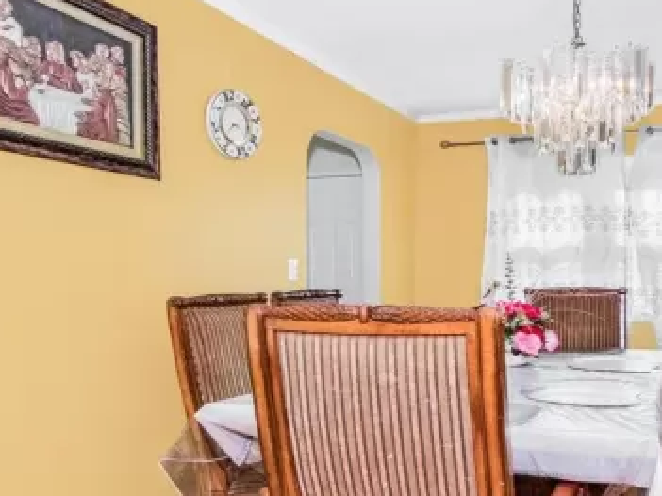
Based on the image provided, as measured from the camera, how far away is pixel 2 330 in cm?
217

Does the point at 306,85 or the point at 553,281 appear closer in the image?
the point at 306,85

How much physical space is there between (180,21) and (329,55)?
1201 millimetres

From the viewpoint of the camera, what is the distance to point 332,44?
12.4 ft

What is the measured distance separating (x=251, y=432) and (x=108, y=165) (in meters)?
1.18

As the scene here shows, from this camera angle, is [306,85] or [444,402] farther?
[306,85]

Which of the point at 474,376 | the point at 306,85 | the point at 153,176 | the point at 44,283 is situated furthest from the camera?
the point at 306,85

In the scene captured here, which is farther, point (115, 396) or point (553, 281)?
point (553, 281)

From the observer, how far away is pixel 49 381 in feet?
7.60

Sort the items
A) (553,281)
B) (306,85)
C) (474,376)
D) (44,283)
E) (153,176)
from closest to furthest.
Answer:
(474,376), (44,283), (153,176), (306,85), (553,281)

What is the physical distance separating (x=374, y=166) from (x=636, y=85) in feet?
7.73

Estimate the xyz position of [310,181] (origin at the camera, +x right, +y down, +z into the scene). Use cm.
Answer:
(-14, -48, 526)

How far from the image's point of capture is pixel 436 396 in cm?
119

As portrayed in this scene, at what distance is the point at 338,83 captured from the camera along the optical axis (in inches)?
164

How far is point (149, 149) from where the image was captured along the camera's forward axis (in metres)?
2.71

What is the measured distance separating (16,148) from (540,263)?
11.5 ft

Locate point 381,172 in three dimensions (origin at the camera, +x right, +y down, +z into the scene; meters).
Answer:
(0.35, -0.50, 4.74)

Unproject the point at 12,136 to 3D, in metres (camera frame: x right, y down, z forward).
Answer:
(-0.92, -0.32, 2.20)

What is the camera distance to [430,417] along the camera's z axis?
47.6 inches

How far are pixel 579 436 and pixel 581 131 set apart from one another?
4.70 ft

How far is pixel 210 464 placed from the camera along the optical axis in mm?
2149

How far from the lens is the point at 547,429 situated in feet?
4.96

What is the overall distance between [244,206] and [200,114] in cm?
48
